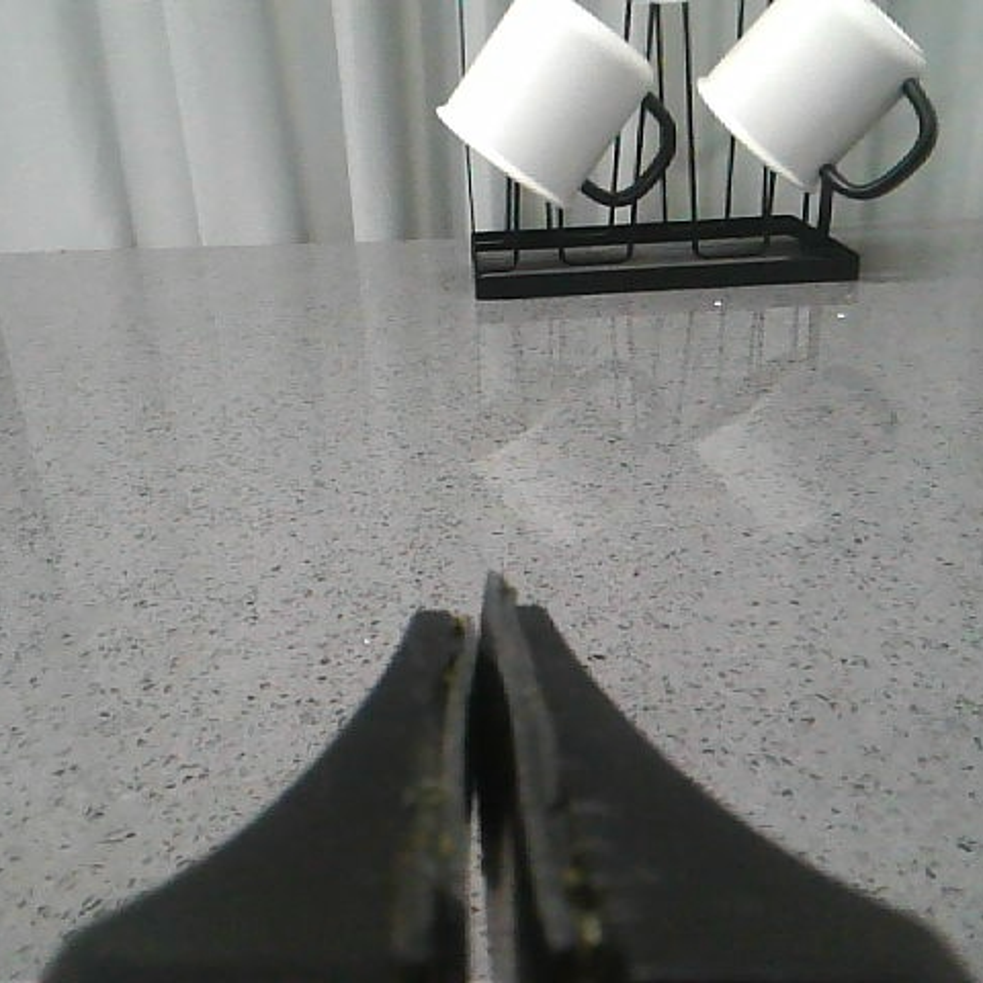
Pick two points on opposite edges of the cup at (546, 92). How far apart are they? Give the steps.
Physical span ≈ 12.3 cm
Edges: (483, 47), (662, 175)
Span in pixels = √((662 - 483)² + (175 - 47)²) = 220 px
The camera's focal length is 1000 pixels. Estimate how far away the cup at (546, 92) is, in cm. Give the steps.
Distance from the camera = focal length · physical span / span in pixels = 1000 · 12.3 / 220 = 55.9 cm
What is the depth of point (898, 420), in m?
0.400
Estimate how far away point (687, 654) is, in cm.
26.5
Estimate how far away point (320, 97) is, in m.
0.748
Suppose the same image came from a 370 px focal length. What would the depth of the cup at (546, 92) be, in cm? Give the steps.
Distance from the camera = focal length · physical span / span in pixels = 370 · 12.3 / 220 = 20.7 cm
